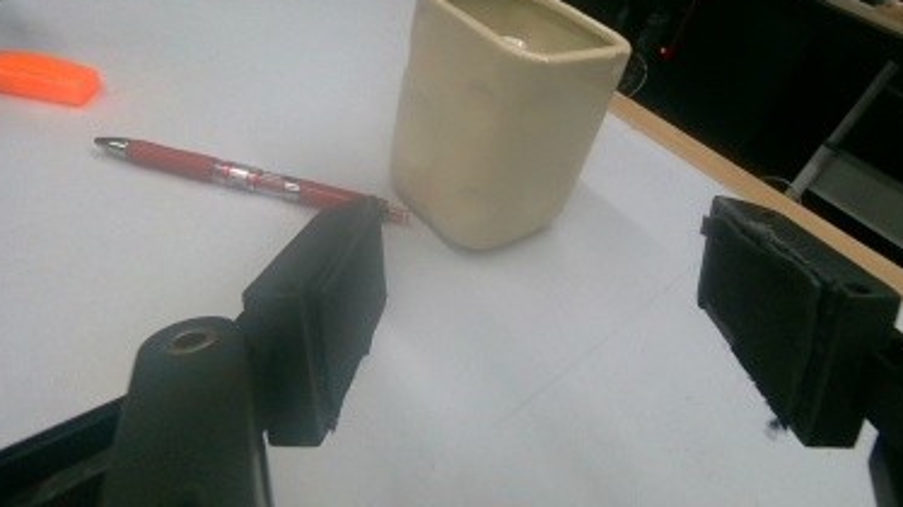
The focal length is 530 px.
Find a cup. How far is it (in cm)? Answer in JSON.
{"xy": [515, 66], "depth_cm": 19.9}
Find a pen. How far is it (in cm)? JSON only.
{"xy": [187, 162], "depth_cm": 24.8}
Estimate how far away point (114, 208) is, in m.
0.225
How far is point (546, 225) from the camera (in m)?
0.301
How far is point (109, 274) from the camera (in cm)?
20.0
